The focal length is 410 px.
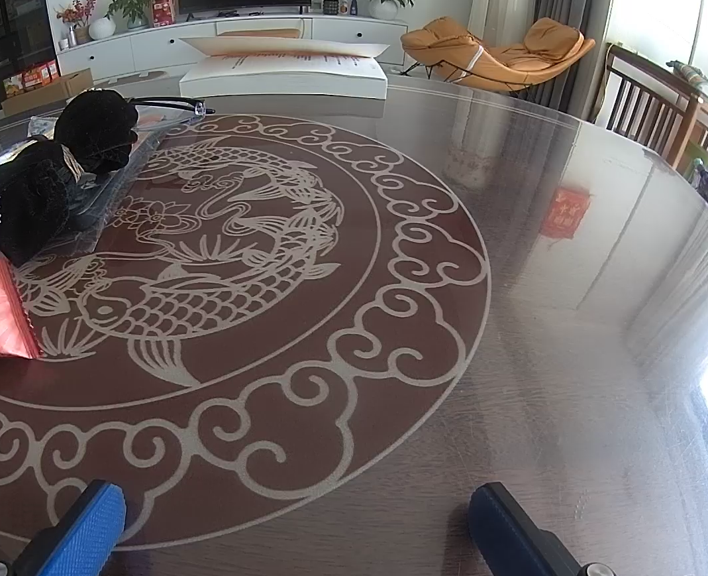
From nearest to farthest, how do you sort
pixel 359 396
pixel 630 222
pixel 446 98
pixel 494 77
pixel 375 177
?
pixel 359 396 → pixel 375 177 → pixel 630 222 → pixel 446 98 → pixel 494 77

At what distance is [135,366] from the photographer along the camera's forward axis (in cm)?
13.2

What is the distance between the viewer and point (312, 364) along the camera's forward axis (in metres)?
0.14

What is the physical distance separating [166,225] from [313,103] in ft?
0.73

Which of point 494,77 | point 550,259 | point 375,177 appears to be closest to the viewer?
point 550,259

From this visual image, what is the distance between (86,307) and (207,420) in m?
0.08

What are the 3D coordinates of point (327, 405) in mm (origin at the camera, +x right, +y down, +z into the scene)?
(-8, 39, 131)

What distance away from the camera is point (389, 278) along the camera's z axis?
0.18 meters

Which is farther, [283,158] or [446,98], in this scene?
[446,98]

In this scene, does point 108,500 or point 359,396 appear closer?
point 108,500

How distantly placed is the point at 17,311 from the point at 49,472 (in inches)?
2.66

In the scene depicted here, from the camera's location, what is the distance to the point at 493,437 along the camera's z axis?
0.422 ft

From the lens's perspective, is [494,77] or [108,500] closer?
[108,500]

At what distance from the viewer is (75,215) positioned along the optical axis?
7.08 inches

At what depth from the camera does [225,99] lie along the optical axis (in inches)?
14.31

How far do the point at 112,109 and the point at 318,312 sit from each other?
0.17 meters

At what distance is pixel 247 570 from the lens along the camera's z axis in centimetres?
8.8

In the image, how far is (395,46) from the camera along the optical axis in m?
2.40

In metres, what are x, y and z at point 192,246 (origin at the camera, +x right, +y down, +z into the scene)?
(-0.076, -0.022, 0.185)

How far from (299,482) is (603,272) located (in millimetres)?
212

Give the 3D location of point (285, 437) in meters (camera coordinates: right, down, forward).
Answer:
(-0.021, 0.046, 0.120)

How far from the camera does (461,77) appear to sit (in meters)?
1.72

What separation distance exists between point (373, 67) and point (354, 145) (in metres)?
0.19
